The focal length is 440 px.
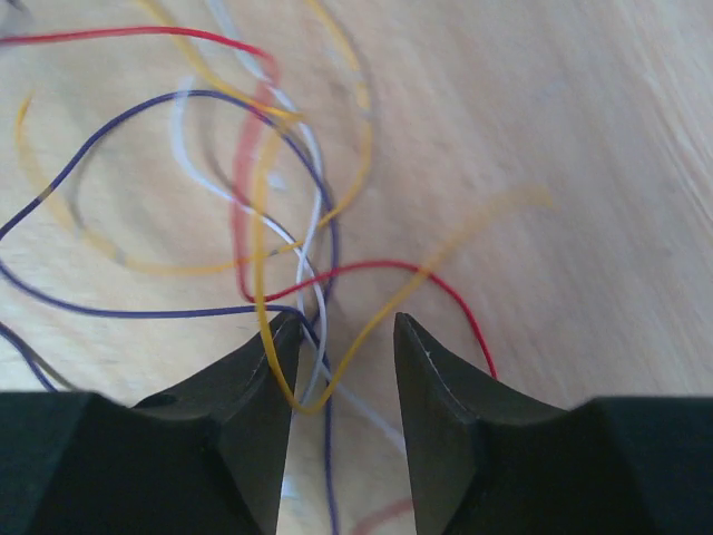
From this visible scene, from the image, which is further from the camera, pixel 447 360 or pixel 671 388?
pixel 671 388

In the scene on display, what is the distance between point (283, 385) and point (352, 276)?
6.0cm

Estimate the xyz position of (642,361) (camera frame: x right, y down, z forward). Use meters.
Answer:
(0.120, 0.039, 0.184)

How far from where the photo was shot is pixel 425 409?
89 millimetres

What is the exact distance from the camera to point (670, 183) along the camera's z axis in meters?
0.188

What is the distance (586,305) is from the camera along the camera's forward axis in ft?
0.586

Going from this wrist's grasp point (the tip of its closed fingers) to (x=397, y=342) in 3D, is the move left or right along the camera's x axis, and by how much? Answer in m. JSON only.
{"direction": "right", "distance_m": 0.018}

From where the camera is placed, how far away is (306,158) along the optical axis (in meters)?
0.157

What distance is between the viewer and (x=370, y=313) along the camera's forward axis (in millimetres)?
161

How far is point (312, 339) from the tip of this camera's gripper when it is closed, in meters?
0.015

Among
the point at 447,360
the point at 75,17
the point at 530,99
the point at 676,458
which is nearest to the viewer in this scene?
the point at 676,458

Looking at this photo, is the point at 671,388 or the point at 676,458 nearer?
the point at 676,458

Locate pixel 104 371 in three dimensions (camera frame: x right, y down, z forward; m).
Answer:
(-0.084, 0.033, 0.143)

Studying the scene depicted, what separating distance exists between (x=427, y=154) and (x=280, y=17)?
2.85 inches

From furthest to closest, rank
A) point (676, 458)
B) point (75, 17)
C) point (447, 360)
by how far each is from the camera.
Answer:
point (75, 17) > point (447, 360) > point (676, 458)

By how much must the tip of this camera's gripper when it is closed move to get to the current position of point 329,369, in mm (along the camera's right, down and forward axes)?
(-5, 18, 9)

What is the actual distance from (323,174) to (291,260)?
0.033m

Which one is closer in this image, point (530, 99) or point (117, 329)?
point (117, 329)

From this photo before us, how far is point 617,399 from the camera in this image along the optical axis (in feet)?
0.114

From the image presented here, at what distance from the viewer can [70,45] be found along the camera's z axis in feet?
0.466

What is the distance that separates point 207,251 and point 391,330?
0.233ft

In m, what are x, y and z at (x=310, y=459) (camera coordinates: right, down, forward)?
(-0.017, 0.068, 0.156)

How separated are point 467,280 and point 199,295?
0.321ft

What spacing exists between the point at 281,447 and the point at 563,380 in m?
0.122

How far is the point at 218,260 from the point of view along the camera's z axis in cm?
15.0

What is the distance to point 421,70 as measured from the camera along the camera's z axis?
6.54 inches

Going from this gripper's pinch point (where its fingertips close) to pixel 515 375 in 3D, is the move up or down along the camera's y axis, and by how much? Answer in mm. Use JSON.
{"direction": "down", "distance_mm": 23}
